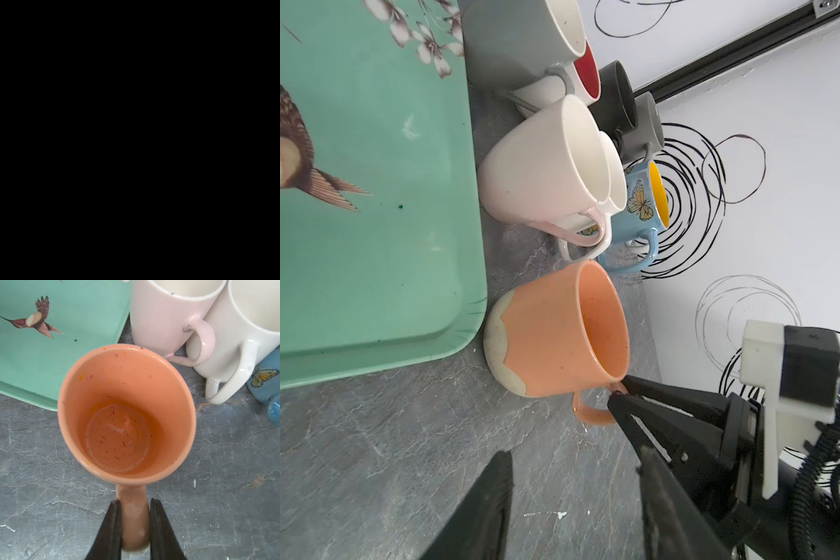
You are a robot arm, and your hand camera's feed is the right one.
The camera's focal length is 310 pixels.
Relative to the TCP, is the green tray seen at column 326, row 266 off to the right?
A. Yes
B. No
B
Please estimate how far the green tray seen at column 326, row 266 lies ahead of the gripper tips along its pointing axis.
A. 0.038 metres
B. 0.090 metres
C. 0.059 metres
B
